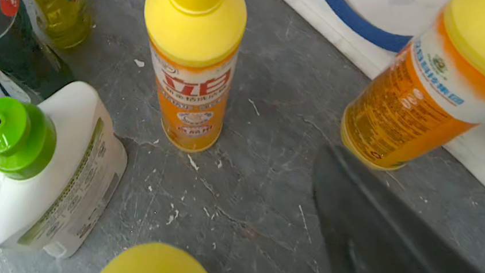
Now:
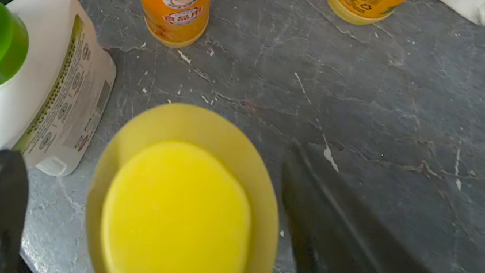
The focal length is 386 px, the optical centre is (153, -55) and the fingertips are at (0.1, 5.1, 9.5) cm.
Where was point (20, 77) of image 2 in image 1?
[45, 174]
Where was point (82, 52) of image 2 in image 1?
[98, 150]
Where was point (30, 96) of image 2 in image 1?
[48, 190]
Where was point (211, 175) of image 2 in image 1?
out of view
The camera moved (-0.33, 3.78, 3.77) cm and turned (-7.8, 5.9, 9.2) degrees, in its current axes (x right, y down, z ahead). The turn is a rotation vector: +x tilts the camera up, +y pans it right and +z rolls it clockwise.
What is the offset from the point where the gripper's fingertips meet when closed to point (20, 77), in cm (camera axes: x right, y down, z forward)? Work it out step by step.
In image 1: (45, 174)
Lens distortion: small, but non-square pixels can throw off triangulation
Depth by eye ≈ 16.4 cm
Right of the camera ≈ -5.6 cm
Down from the camera ≈ 5.2 cm
Offset = (right, down, depth) - fingertips = (-5.6, 5.2, 16.4) - (0.1, 5.1, 9.5) = (-5.7, 0.1, 6.9) cm
If I closed now, would that point be between the fingertips? no
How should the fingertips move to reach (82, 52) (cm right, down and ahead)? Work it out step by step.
In image 1: (98, 150)
Lens distortion: small, but non-square pixels can throw off triangulation
Depth by eye ≈ 22.2 cm
Right of the camera ≈ -4.1 cm
Down from the camera ≈ 5.7 cm
Offset = (right, down, depth) - fingertips = (-4.1, 5.7, 22.2) - (0.1, 5.1, 9.5) = (-4.2, 0.6, 12.7) cm
If I closed now, would that point be between the fingertips? no
